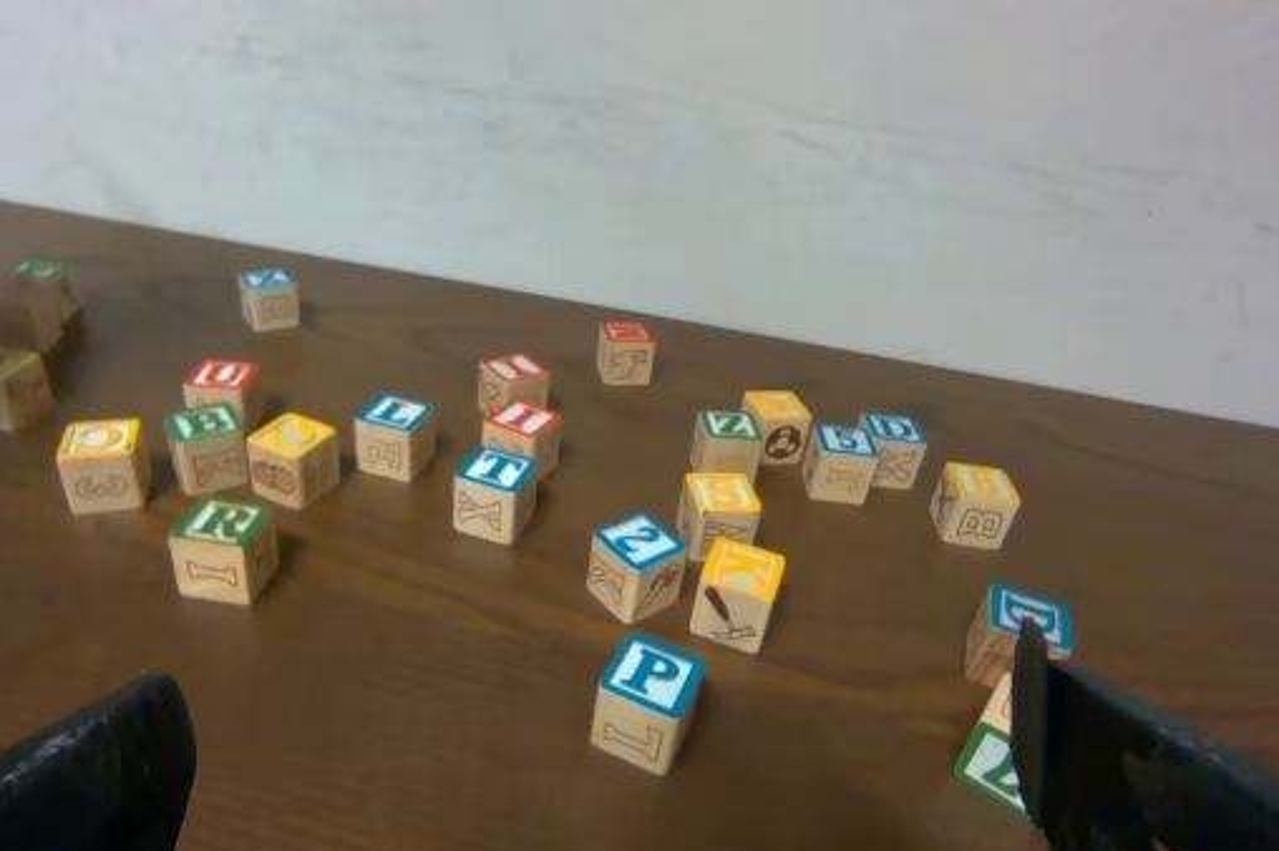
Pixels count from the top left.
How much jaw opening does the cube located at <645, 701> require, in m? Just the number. 0.031
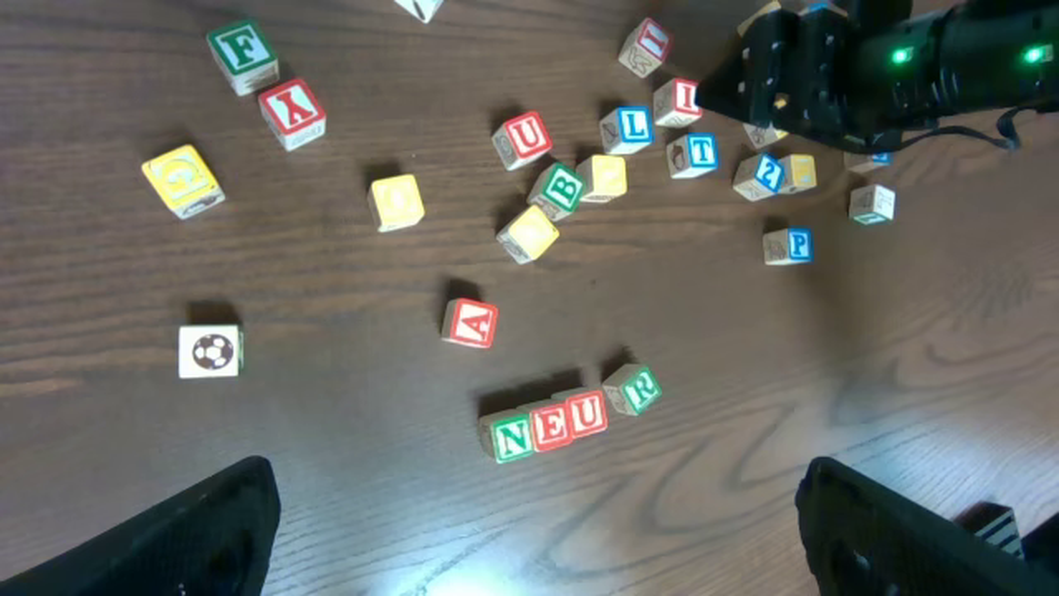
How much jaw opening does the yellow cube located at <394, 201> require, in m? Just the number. 0.034
